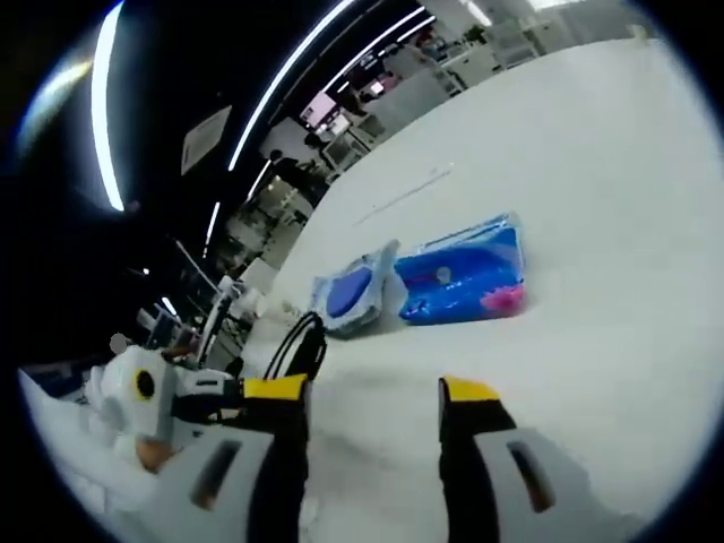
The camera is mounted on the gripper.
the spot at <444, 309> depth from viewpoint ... 20.8 centimetres
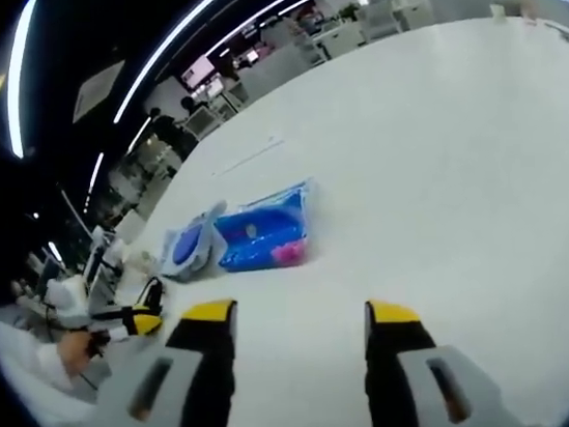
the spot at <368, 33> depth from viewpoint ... 192.2 centimetres
